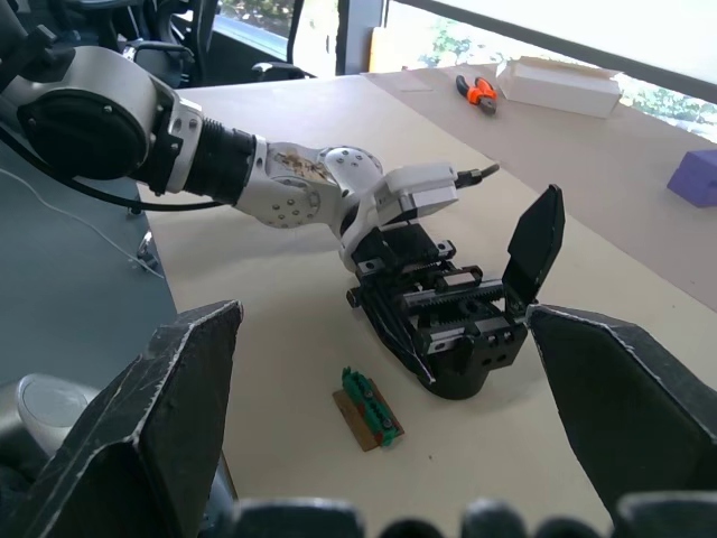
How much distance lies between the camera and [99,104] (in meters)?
0.244

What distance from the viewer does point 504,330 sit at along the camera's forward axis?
24.1 cm

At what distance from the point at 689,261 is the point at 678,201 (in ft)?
0.425

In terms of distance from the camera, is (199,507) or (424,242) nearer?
(199,507)

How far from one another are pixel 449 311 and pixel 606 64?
90.3 centimetres

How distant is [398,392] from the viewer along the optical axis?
0.887 feet

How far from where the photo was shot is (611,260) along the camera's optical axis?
402 millimetres

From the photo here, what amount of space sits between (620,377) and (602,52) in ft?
3.445

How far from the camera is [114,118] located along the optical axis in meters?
0.249

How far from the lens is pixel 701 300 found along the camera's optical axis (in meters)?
0.369

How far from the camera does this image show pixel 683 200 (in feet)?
1.668

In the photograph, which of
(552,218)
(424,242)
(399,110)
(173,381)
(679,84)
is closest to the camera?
(173,381)

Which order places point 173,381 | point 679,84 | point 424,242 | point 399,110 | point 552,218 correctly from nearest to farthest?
point 173,381
point 552,218
point 424,242
point 399,110
point 679,84

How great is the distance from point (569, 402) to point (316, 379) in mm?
203

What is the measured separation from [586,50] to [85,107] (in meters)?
0.996

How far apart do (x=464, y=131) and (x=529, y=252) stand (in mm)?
420

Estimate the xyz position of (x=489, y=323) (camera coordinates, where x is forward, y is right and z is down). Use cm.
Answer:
(24.6, 7.4, 3.4)

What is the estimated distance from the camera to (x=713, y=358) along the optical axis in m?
0.317

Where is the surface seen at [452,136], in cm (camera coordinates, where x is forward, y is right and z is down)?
(59.6, 12.8, -17.2)

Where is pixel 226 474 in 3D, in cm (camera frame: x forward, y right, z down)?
(23.3, -7.1, 11.4)

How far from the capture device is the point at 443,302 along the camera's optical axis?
0.259 m

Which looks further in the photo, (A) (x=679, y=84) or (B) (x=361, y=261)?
(A) (x=679, y=84)

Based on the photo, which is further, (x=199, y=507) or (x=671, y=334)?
(x=671, y=334)
